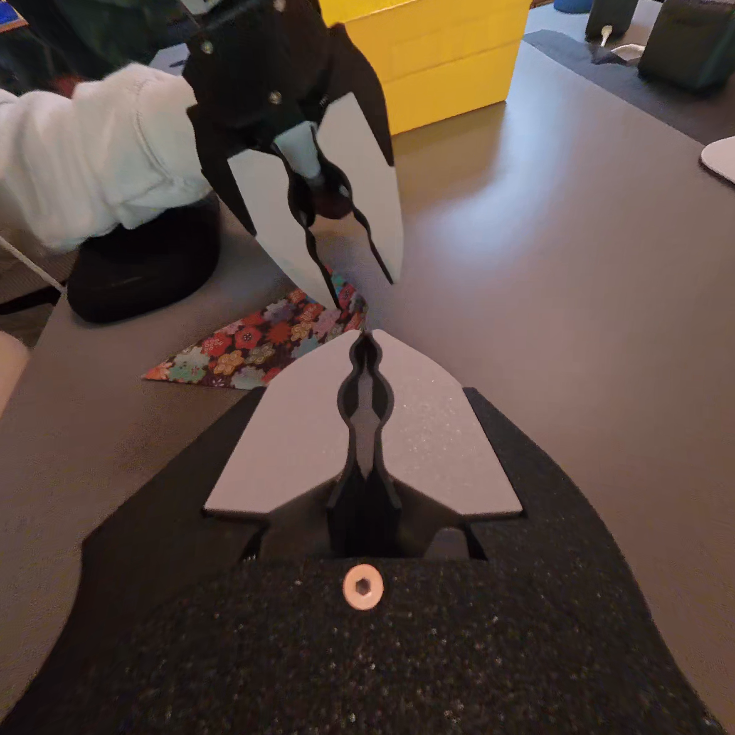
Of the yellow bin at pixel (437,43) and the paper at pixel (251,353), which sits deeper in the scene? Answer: The yellow bin
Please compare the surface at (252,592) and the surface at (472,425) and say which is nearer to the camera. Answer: The surface at (252,592)
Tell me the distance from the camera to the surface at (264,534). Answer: 6.2 cm
